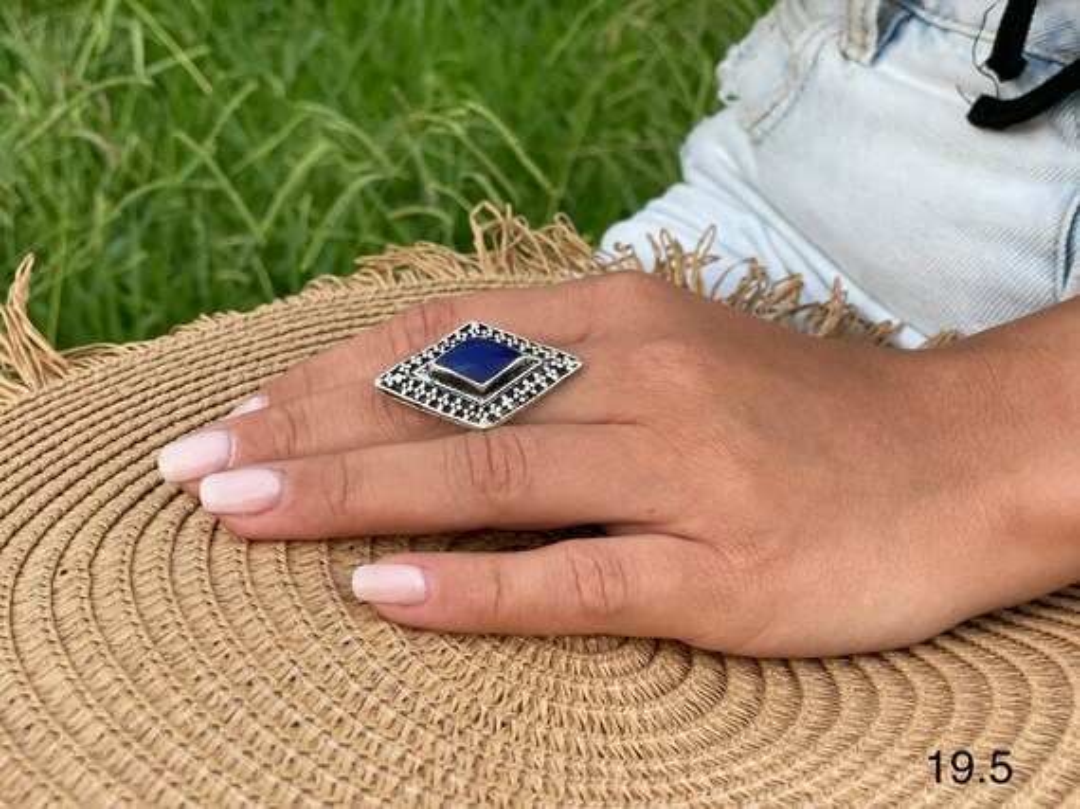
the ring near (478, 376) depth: 43.5 centimeters
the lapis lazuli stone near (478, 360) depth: 43.7 centimeters
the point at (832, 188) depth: 54.5 centimeters
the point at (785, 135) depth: 56.6 centimeters
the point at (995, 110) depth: 49.8 centimeters
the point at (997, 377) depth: 44.7 centimeters
